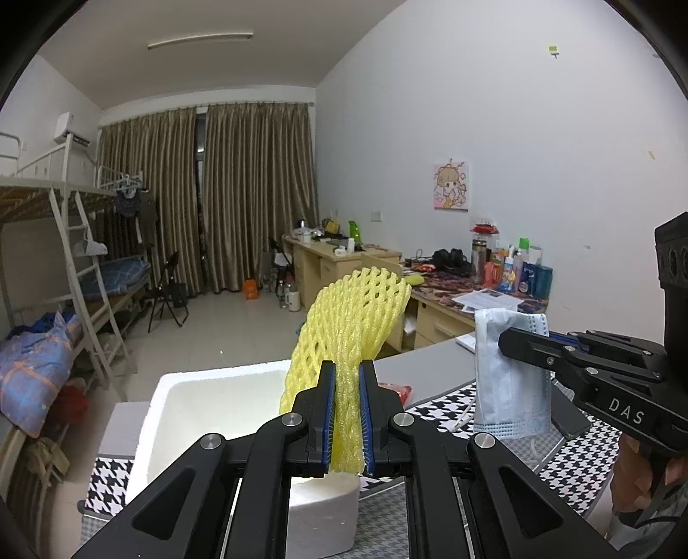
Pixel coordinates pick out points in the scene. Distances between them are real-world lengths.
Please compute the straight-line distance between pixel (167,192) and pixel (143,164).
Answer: roughly 0.59 metres
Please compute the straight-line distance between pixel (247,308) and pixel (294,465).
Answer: roughly 3.08 metres
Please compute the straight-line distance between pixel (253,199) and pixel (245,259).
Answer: roughly 0.86 metres
